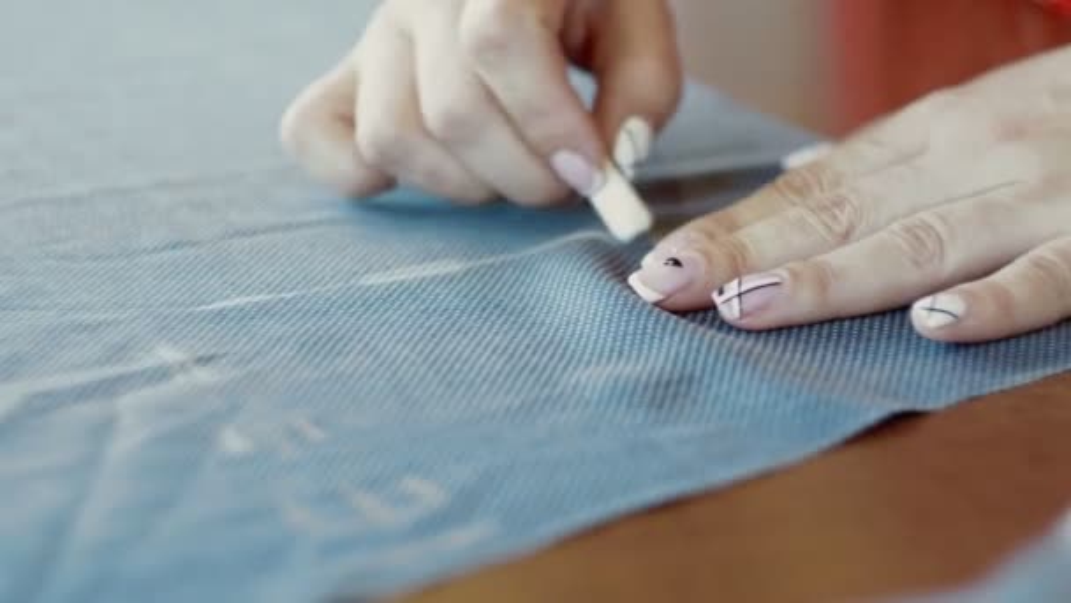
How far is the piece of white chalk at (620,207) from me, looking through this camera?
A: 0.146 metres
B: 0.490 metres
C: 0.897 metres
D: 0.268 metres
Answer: B
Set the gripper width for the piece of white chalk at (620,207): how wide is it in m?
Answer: 0.011 metres.
